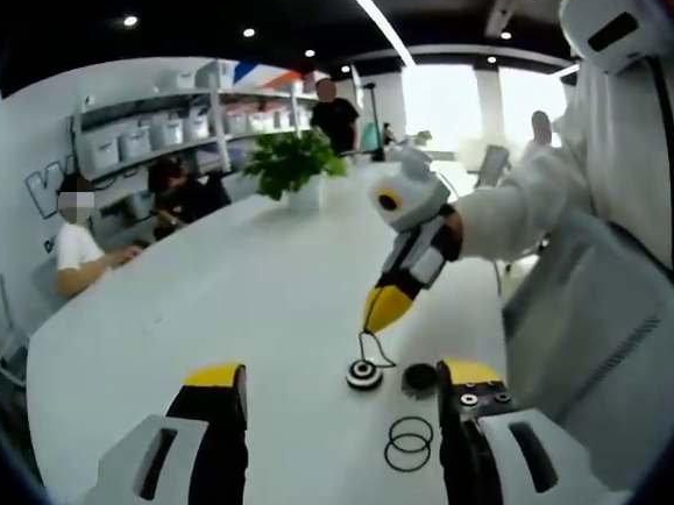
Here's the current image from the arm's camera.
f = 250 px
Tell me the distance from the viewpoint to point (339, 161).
Somewhere near 84.5 centimetres.
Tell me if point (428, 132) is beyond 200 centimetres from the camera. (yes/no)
yes
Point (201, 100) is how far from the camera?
I'd estimate 198.9 centimetres.
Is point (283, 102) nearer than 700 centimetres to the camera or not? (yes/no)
yes
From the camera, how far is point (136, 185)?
Roughly 179.6 centimetres from the viewpoint.
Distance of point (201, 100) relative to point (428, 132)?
Best guess: 344.9 centimetres.
